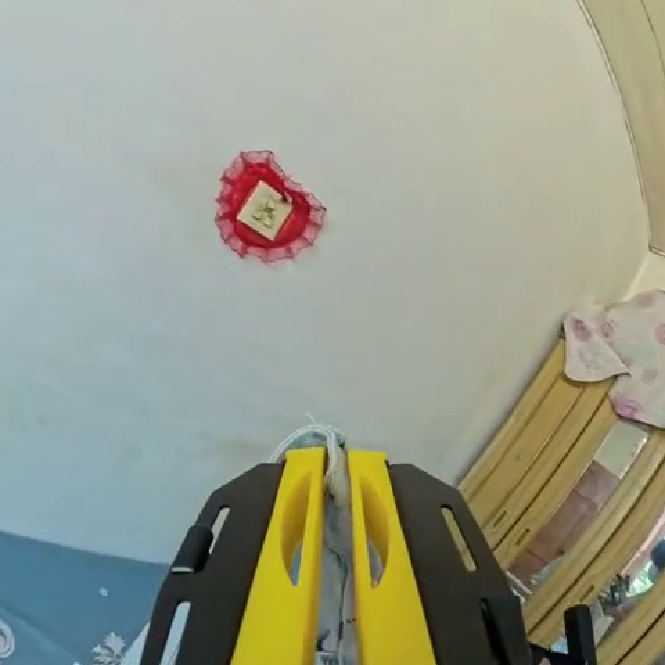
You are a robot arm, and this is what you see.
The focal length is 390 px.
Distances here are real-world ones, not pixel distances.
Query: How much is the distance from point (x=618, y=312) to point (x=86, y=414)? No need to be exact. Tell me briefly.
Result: It comes to 2593 millimeters.
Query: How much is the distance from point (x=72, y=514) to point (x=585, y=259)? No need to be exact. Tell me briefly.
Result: It comes to 2719 millimeters.
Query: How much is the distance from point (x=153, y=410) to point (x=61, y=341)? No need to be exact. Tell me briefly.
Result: It comes to 341 millimeters.
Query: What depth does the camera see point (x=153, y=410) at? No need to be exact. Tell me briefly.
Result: The camera is 1087 millimeters from point (x=153, y=410).
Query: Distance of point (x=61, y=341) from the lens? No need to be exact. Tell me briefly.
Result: Somewhere near 903 millimeters.
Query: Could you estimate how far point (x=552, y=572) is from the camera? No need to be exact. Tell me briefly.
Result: Point (x=552, y=572) sits about 1496 millimeters away.
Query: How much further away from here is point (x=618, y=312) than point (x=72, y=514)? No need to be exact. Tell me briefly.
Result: 976 millimeters more distance.
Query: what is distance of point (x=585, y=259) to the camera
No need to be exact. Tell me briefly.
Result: 2033 millimeters from the camera.
